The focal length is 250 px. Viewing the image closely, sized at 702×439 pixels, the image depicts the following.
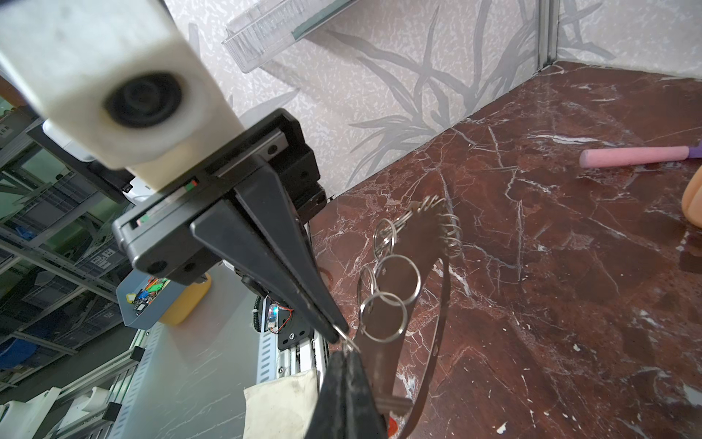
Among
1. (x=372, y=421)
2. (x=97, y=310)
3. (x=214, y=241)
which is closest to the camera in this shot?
(x=372, y=421)

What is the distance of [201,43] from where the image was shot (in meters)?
0.512

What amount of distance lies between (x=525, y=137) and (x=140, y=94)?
23.76 inches

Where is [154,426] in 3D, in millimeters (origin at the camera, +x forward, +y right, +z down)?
(467, -355, 363)

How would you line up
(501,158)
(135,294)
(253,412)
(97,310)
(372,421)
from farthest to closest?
(97,310), (135,294), (501,158), (253,412), (372,421)

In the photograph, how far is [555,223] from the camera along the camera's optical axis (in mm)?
355

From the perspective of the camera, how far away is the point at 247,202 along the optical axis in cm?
11.3

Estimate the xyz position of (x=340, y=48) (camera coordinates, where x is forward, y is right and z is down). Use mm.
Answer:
(563, -3, -368)

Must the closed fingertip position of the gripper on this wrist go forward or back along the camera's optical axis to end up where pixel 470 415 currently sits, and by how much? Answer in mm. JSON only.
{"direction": "forward", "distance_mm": 177}

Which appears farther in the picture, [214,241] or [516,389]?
[516,389]

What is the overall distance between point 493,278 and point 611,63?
1.769 ft

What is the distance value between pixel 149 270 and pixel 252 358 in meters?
0.417

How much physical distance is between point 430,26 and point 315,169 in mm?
607

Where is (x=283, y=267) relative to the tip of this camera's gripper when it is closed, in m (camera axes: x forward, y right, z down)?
(0.018, -0.025, -0.031)

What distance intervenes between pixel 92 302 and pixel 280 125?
354.9 cm

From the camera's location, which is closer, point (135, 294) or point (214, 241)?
point (214, 241)

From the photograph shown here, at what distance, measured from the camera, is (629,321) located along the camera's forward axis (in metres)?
0.259

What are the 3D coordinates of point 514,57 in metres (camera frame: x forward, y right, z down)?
(0.638, 0.447, -0.396)

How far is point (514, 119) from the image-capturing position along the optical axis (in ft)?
1.749

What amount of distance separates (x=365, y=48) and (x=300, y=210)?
554 millimetres

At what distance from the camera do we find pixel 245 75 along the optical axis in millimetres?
558

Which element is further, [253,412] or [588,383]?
[253,412]

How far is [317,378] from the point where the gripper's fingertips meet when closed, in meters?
0.332

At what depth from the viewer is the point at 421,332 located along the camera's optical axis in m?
0.350

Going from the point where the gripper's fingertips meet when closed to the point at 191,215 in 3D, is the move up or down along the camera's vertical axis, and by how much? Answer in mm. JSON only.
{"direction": "up", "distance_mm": 53}

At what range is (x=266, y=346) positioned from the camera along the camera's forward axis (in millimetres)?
459

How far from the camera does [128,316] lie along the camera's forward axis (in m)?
0.574
